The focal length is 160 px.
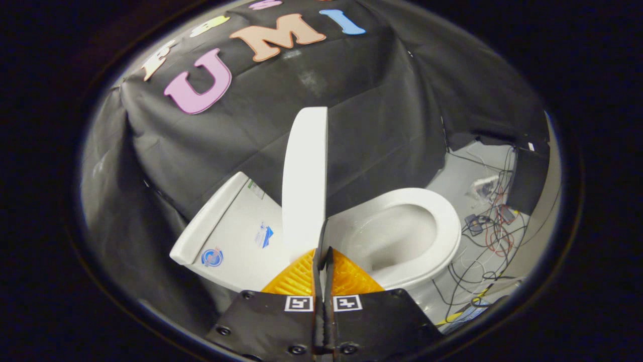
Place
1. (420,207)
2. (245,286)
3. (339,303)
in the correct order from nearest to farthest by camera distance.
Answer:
(339,303)
(245,286)
(420,207)

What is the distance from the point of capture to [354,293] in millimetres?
74

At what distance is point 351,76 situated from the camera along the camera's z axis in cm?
56.9

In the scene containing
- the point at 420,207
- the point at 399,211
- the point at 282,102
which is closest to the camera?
the point at 420,207

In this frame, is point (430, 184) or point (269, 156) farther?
point (430, 184)

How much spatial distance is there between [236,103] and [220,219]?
50.2 centimetres

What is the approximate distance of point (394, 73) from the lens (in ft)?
2.024

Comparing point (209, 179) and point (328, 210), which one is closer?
point (209, 179)

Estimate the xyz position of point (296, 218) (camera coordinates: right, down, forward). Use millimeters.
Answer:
(-24, 29, 130)

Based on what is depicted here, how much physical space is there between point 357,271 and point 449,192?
3.179 ft

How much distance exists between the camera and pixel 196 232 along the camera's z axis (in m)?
0.239

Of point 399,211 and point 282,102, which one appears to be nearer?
point 399,211

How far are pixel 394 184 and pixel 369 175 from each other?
0.187m

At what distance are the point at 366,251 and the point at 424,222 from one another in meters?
0.234

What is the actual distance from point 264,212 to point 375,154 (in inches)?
23.32

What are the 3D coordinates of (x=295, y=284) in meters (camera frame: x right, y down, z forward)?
(-0.019, 0.069, 0.084)

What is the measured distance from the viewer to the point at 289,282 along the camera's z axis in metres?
0.086

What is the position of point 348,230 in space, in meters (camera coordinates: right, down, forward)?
(0.071, 0.153, 0.500)

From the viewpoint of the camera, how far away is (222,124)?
1.671 feet

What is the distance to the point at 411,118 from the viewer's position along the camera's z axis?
0.753 m

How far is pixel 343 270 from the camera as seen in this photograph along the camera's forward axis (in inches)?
4.00

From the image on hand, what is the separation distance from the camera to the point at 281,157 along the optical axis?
25.34 inches

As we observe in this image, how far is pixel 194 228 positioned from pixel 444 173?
4.183ft
